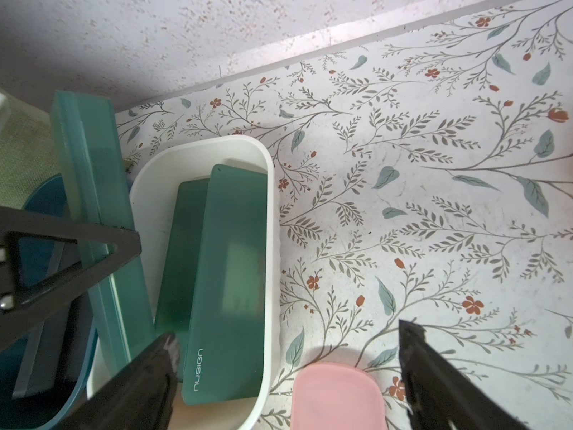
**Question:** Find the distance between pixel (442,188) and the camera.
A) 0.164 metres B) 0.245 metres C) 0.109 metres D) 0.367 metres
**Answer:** B) 0.245 metres

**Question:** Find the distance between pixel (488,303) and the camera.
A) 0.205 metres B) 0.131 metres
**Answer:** A) 0.205 metres

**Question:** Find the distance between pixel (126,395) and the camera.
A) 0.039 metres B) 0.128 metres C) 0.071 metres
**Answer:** C) 0.071 metres

